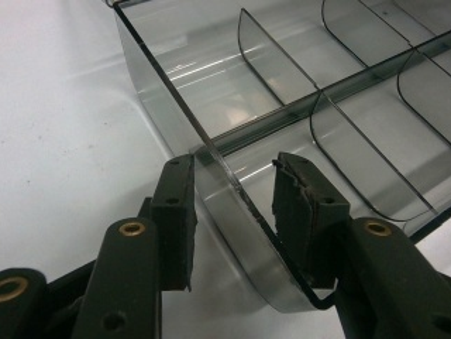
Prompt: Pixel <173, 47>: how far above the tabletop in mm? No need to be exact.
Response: It's 0 mm up.

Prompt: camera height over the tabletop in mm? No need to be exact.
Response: It's 118 mm up.

